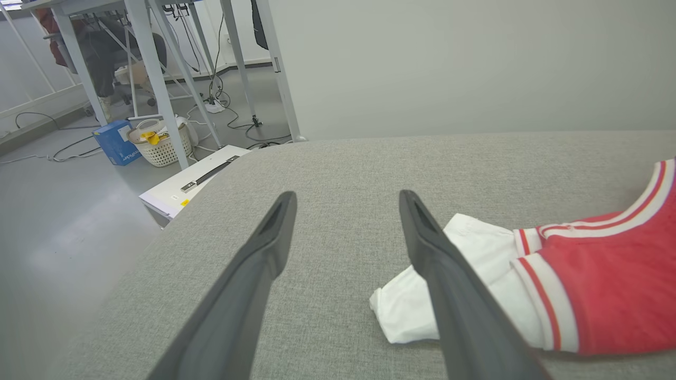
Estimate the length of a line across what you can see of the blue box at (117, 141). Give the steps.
True size ~ 19.4 cm
Endpoints: (109, 124), (128, 162)
Size in the image = sqrt((128 - 109)**2 + (162 - 124)**2) = 42 px
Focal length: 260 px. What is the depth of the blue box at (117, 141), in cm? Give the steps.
Depth = focal length * true size / size in the image = 260 * 19.4 / 42 = 120.1 cm
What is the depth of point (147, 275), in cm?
24.6
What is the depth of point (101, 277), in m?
0.699
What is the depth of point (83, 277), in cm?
70.6
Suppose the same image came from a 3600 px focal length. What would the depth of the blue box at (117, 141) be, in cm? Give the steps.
Depth = focal length * true size / size in the image = 3600 * 19.4 / 42 = 1662.9 cm
